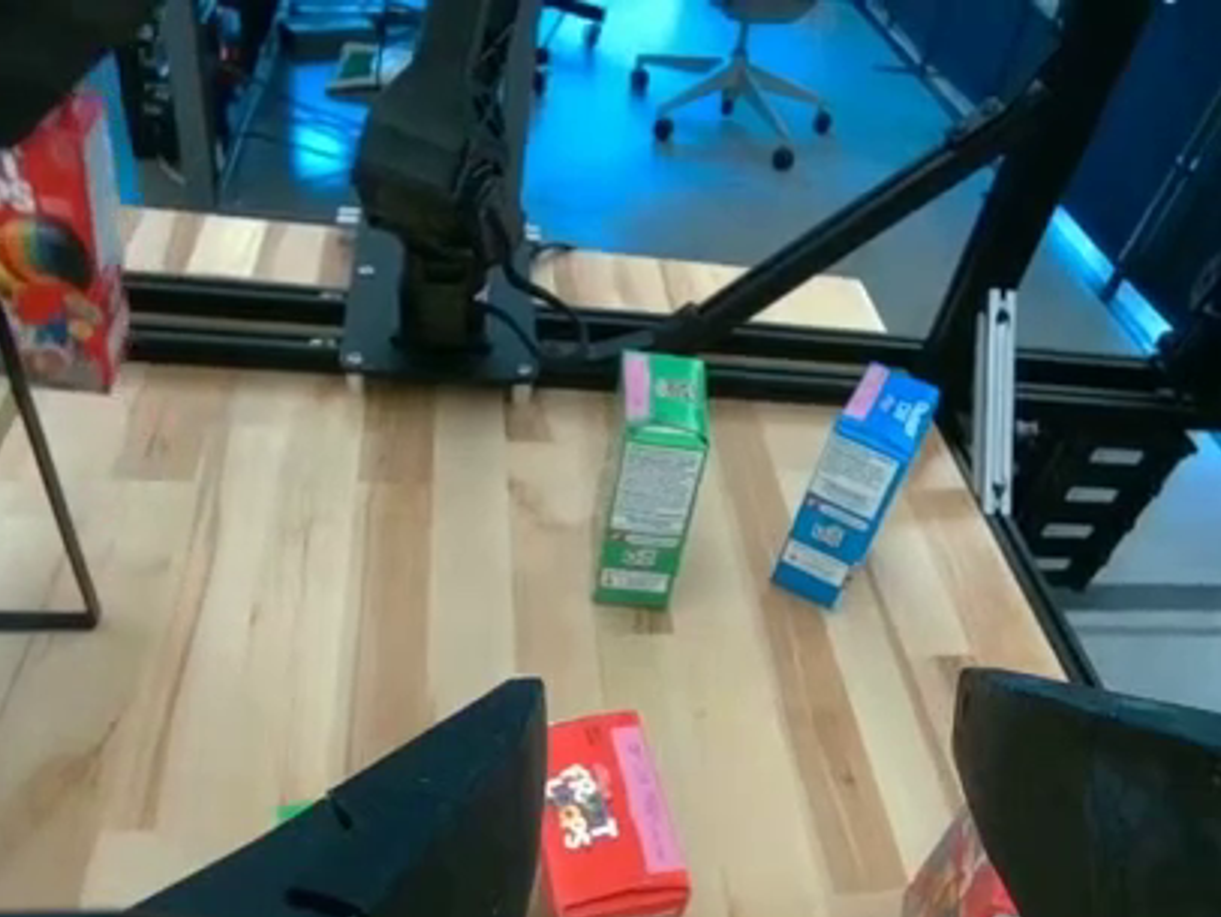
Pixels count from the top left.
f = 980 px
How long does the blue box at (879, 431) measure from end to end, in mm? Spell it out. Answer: one hundred forty-one millimetres
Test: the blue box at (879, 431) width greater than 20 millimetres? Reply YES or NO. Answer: YES
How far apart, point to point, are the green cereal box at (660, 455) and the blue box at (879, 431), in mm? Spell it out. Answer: one hundred twenty-one millimetres
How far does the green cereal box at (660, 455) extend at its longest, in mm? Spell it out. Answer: one hundred thirty-six millimetres
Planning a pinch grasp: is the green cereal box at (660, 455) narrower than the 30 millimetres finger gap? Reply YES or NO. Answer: NO
